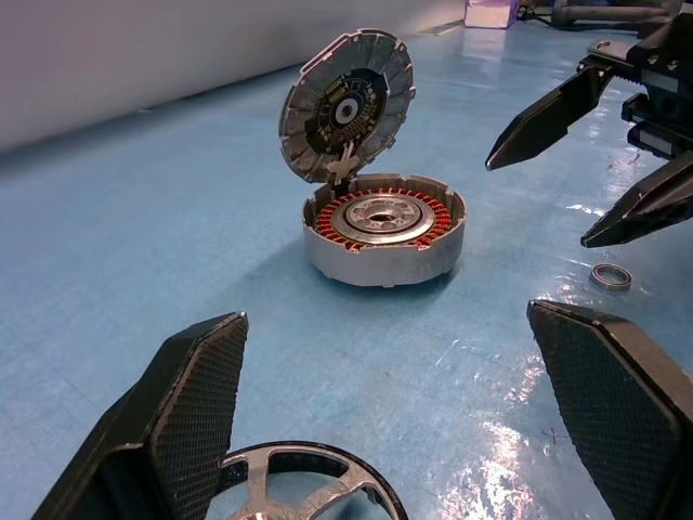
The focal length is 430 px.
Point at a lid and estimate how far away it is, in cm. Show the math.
Position in the image: (348, 102)
Opposite edges: (284, 156), (408, 57)
Span in the image = √((408 − 284)² + (156 − 57)²) = 159 px
Real span ≈ 8.6 cm
Depth = focal length × real span ÷ span in the image = 430 × 8.6 ÷ 159 = 23.3 cm
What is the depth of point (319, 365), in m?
0.201
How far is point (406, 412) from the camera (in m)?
0.178
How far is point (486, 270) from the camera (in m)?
0.258
